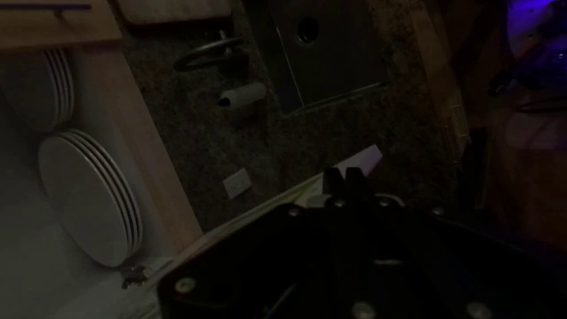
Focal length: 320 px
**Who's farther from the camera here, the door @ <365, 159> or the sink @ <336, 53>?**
the sink

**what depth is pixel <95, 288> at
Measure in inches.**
roughly 24.9in

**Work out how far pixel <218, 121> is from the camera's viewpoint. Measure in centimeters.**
roughly 105.8cm

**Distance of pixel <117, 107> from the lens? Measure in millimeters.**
roughly 538mm

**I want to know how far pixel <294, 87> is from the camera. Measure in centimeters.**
roughly 123.0cm

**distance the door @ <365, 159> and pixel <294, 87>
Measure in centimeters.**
roughly 90.8cm

